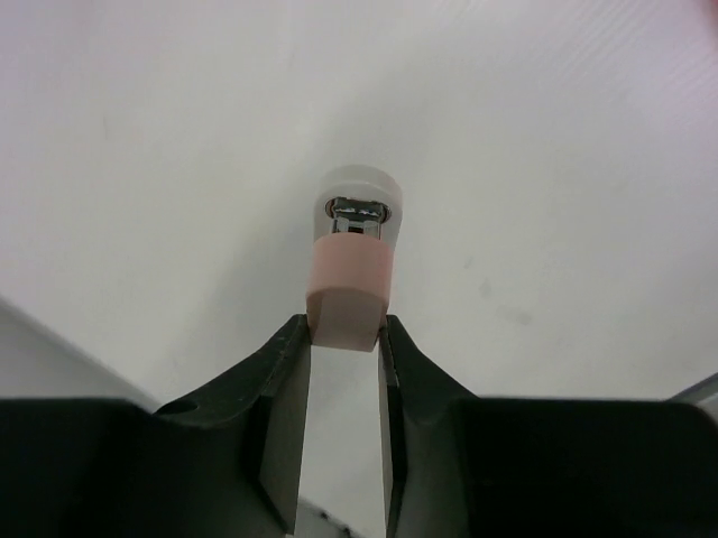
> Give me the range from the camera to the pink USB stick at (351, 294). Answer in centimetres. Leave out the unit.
12.7
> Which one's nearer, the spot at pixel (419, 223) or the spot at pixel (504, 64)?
spot at pixel (504, 64)
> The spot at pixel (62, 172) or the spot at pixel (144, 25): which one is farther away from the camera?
spot at pixel (62, 172)
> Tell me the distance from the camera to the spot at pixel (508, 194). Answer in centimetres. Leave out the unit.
24.8
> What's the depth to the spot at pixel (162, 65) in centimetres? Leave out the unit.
24.2
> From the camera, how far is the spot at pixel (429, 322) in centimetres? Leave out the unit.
29.3
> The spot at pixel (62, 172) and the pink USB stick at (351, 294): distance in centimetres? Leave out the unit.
25.4
